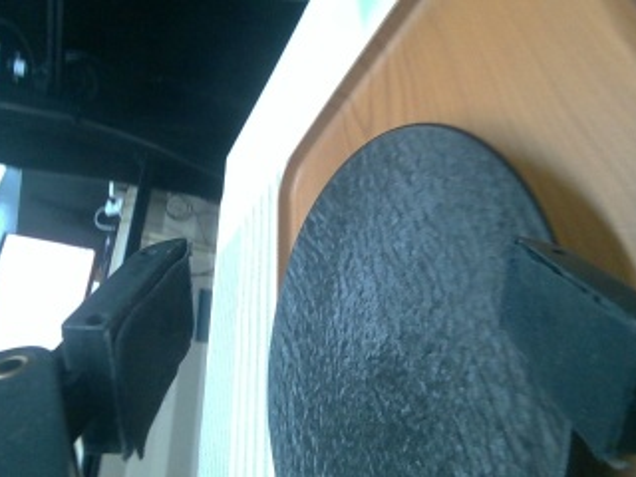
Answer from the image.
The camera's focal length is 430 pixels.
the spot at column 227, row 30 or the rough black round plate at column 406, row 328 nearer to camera the rough black round plate at column 406, row 328
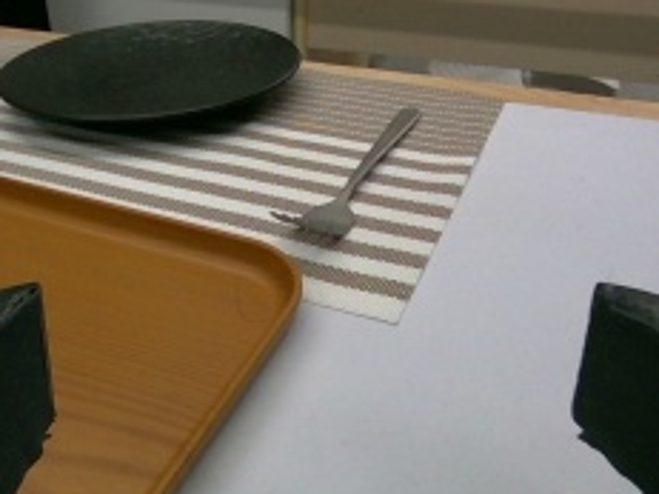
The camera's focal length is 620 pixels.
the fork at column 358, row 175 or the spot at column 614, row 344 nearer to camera the spot at column 614, row 344
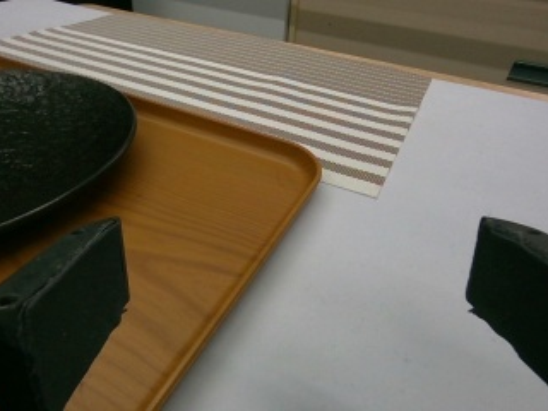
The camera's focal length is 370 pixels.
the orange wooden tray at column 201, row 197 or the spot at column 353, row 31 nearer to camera the orange wooden tray at column 201, row 197
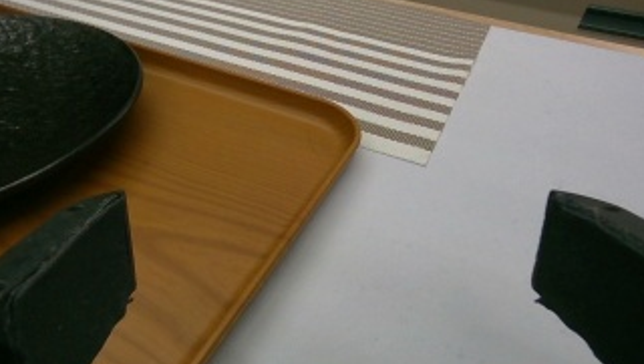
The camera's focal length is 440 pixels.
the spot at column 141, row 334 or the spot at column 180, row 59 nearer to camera the spot at column 141, row 334
